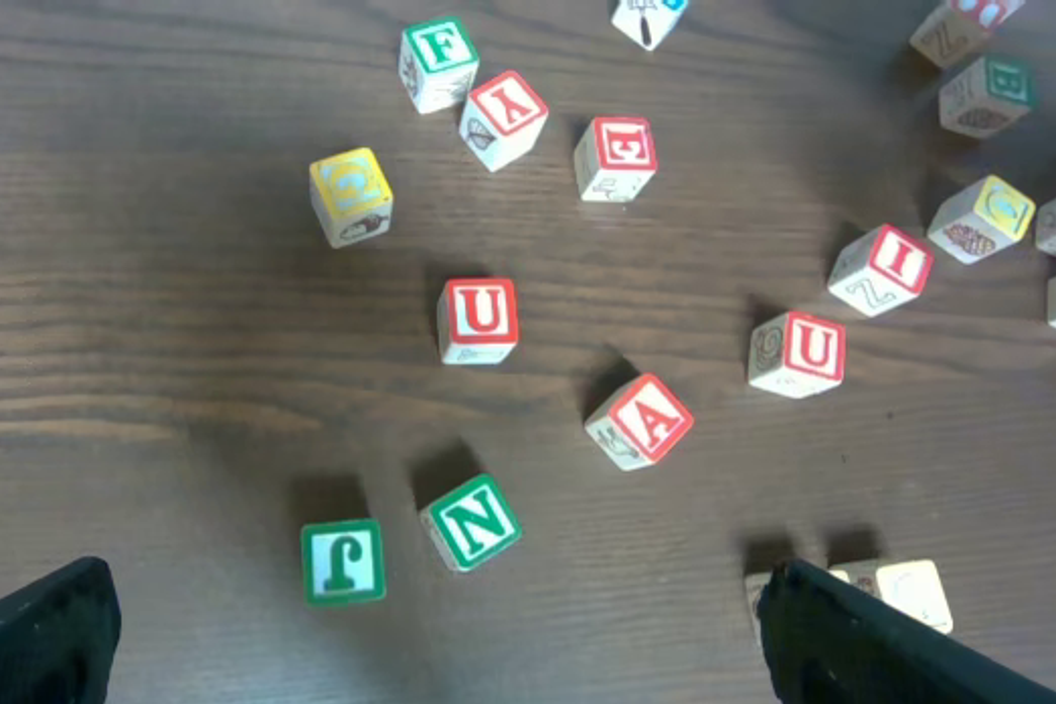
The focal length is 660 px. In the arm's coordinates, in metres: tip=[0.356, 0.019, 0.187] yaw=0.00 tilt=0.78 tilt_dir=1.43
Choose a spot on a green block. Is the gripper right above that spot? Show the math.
Green block: at (340, 545)
Where the gripper would land: (366, 586)
Offset right in the image ~ -0.010 m
Offset up in the image ~ 0.015 m
Image right, in the arm's axes = (cos(yaw), sin(yaw)) = (cos(0.00), sin(0.00)) = (1.000, 0.000)
Image up, in the arm's axes = (-sin(yaw), cos(yaw)) = (0.000, 1.000)
Move = offset right * image right + offset up * image up = -0.010 * (1.000, 0.000) + 0.015 * (0.000, 1.000) = (-0.010, 0.015) m
New position = tip + move = (0.356, 0.019) + (-0.010, 0.015) = (0.346, 0.034) m
Length of the move = sqrt((-0.010)**2 + 0.015**2) = 0.018 m
Lined up (within 0.02 m)? 0.018 < 0.02, so yes
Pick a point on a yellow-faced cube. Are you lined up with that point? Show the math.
Yellow-faced cube: at (350, 185)
Where the gripper would land: (366, 586)
Offset right in the image ~ -0.014 m
Offset up in the image ~ 0.171 m
Image right, in the arm's axes = (cos(yaw), sin(yaw)) = (cos(0.00), sin(0.00)) = (1.000, 0.000)
Image up, in the arm's axes = (-sin(yaw), cos(yaw)) = (0.000, 1.000)
Move = offset right * image right + offset up * image up = -0.014 * (1.000, 0.000) + 0.171 * (0.000, 1.000) = (-0.014, 0.171) m
New position = tip + move = (0.356, 0.019) + (-0.014, 0.171) = (0.342, 0.190) m
Length of the move = sqrt((-0.014)**2 + 0.171**2) = 0.172 m
Lined up (within 0.02 m)? 0.172 >= 0.02, so no
